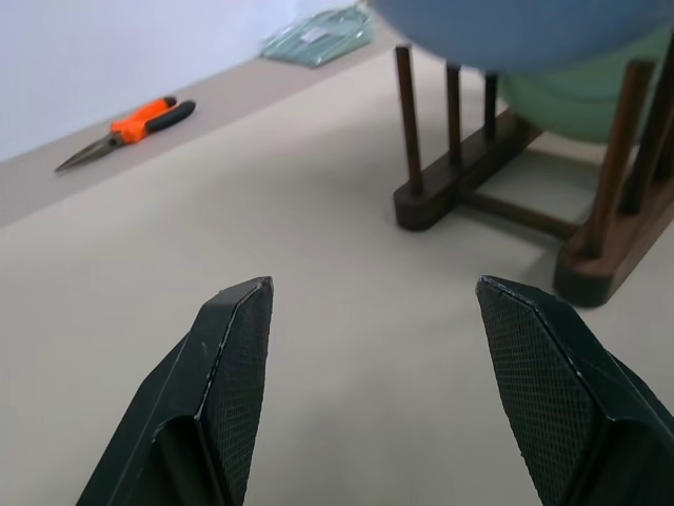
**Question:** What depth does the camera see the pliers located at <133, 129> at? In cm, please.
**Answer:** 42.8 cm

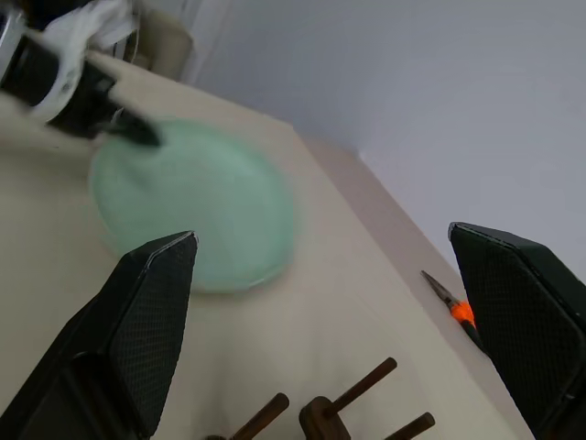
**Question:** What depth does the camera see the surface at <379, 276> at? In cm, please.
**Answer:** 48.6 cm

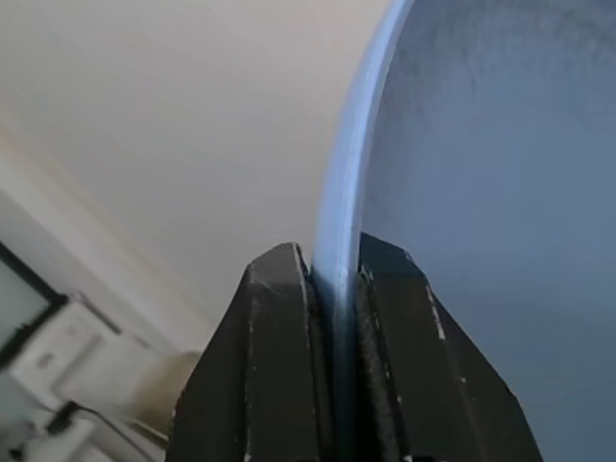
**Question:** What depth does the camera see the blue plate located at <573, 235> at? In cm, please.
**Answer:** 16.1 cm

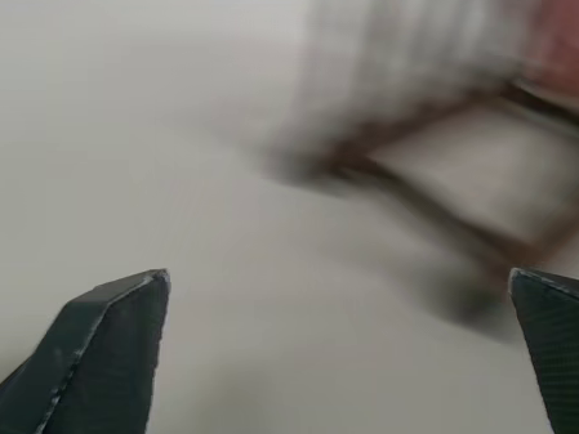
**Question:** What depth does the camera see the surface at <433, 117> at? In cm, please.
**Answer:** 26.5 cm

